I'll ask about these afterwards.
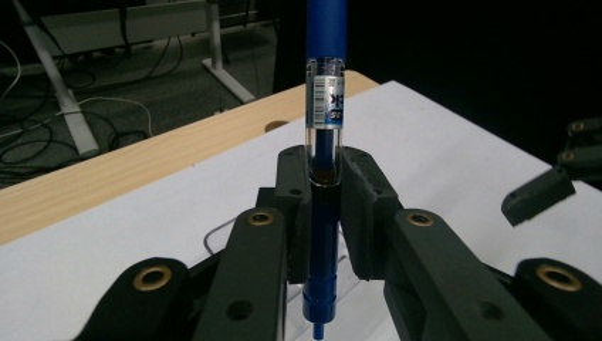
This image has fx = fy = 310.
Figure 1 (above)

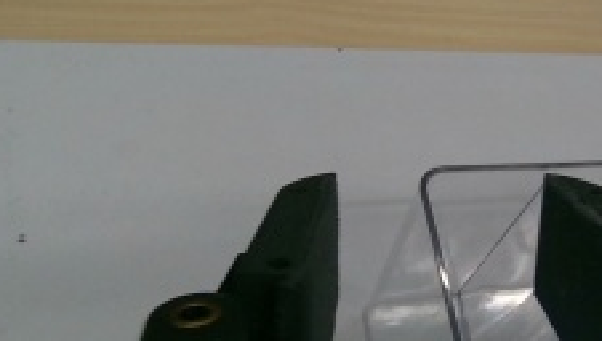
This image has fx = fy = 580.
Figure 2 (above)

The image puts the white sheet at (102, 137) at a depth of 0.28 m.
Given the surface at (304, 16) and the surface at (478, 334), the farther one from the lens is the surface at (304, 16).
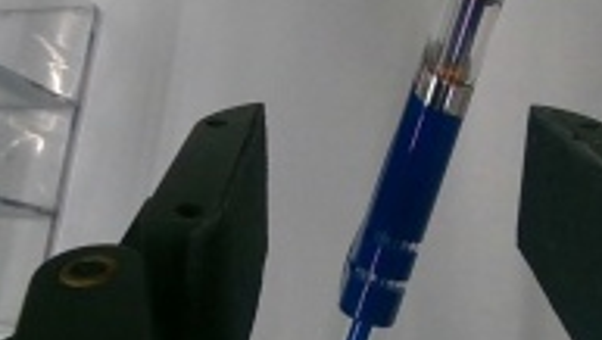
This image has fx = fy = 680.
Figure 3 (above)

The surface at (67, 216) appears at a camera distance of 0.25 m.
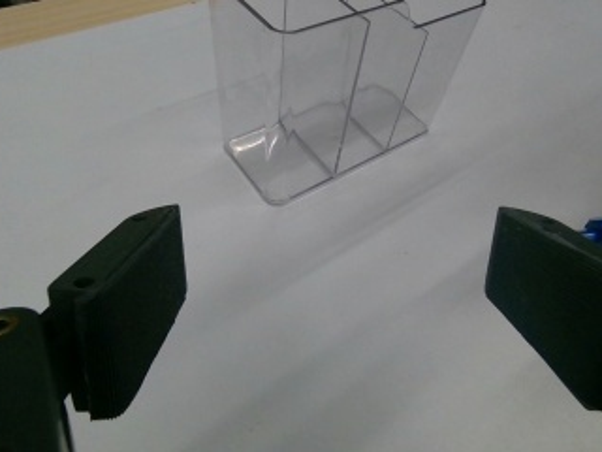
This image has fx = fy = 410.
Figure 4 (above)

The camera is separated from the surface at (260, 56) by 0.16 m.
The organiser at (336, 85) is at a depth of 0.18 m.
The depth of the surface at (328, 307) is 0.19 m.
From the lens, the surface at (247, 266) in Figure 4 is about 0.20 m away.
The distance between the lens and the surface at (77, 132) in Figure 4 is 0.25 m.
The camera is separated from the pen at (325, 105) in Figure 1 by 0.09 m.
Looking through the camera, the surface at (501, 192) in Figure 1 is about 0.39 m away.
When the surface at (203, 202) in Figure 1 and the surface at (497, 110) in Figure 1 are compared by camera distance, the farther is the surface at (497, 110) in Figure 1.
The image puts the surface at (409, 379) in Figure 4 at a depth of 0.18 m.
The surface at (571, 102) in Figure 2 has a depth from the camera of 0.31 m.
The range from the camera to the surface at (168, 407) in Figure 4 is 0.16 m.
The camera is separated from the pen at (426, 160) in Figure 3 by 0.13 m.
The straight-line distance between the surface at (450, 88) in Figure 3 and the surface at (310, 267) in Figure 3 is 0.10 m.
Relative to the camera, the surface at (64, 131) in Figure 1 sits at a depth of 1.30 m.
